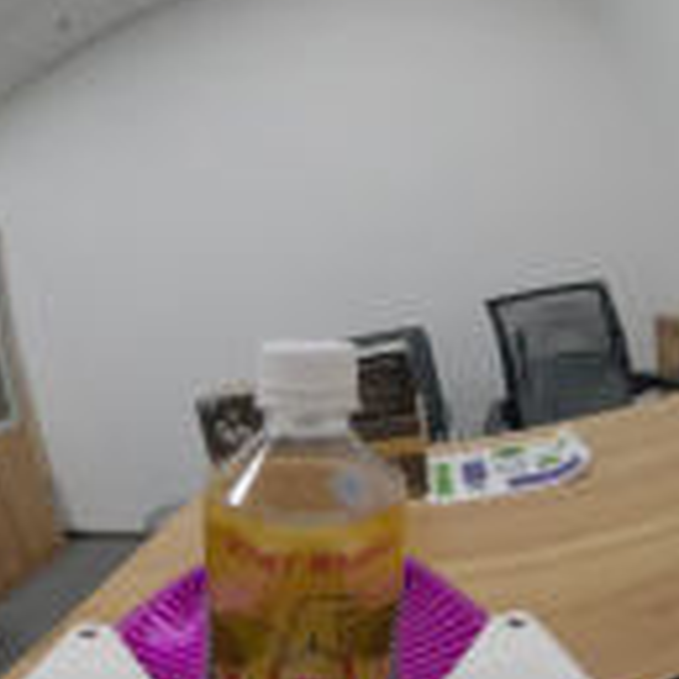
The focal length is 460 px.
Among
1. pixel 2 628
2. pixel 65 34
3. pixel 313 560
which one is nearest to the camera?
pixel 313 560

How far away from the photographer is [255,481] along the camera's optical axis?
0.101m

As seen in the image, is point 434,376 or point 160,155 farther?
point 160,155

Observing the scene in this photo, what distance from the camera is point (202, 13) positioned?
5.417 ft

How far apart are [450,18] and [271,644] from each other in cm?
211.9

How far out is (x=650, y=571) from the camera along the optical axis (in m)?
0.251

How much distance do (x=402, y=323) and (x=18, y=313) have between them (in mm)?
1878

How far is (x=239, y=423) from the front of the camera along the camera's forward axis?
533mm

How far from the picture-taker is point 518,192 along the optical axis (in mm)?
1628

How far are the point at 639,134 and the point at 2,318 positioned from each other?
3.137 meters

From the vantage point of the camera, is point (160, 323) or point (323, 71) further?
point (160, 323)

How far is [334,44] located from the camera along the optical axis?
5.321 ft

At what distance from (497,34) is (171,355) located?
6.514 feet

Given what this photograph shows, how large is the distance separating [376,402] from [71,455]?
209.4 cm

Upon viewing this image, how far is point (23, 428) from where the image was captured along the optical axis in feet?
6.252

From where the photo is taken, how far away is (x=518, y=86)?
156.6cm

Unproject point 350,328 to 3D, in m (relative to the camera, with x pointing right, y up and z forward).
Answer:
(0.041, 0.042, 1.765)

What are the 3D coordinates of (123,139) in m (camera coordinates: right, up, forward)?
(-0.946, 0.923, 1.765)

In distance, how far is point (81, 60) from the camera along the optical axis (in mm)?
1734

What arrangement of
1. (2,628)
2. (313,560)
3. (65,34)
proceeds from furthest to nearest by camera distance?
(65,34) → (2,628) → (313,560)

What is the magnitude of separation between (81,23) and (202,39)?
0.652m

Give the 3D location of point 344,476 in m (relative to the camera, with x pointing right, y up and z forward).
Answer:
(0.001, -0.031, 0.102)
